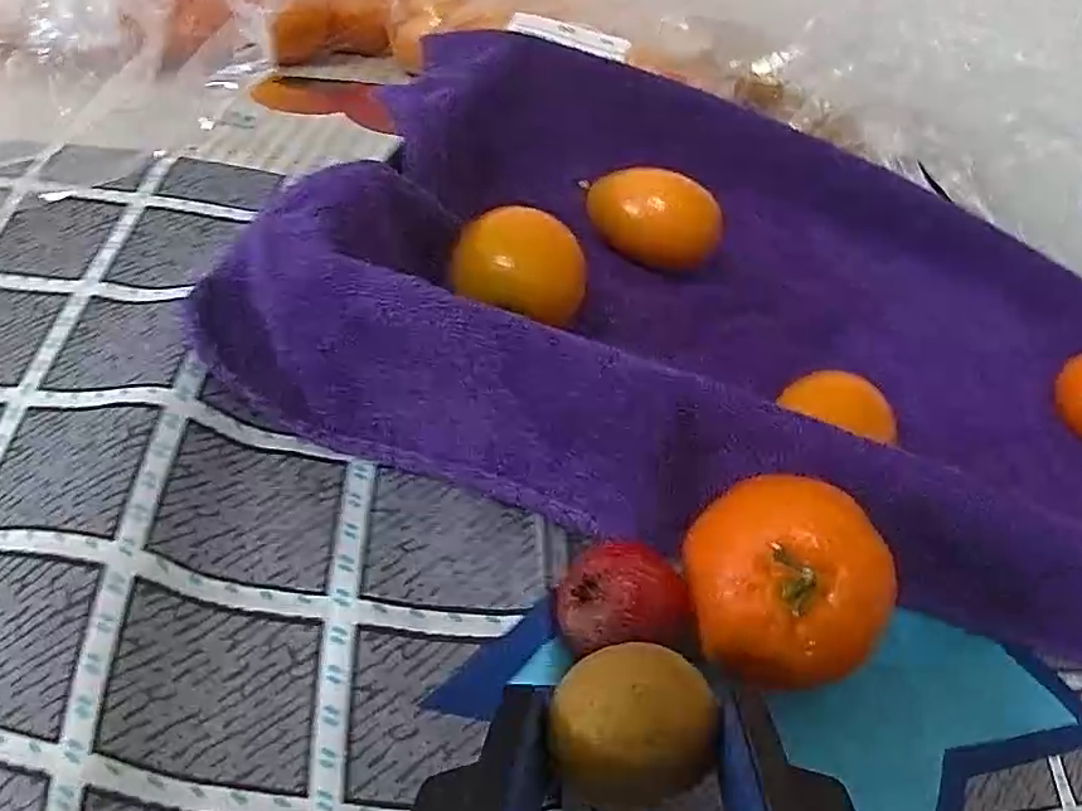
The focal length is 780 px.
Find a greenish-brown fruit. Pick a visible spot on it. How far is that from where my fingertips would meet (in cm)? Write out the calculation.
Where the fingertips would meet: at (629, 712), depth: about 13.1 cm
Greenish-brown fruit: at (634, 732), depth: about 10.8 cm
Forward = object depth - fingertip depth = 10.8 - 13.1 = -2.3 cm
Right of the fingertips: about 0.1 cm
Down from the fingertips: about -0.3 cm
Distance = sqrt(forward^2 + right^2 + down^2) = sqrt((-2.3)^2 + 0.1^2 + (-0.3)^2) = 2.3 cm
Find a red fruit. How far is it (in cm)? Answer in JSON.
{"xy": [620, 597], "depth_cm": 13.6}
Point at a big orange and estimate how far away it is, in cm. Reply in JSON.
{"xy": [789, 579], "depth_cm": 13.2}
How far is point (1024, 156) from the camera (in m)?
0.377
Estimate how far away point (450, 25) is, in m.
0.295
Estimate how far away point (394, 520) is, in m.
0.149
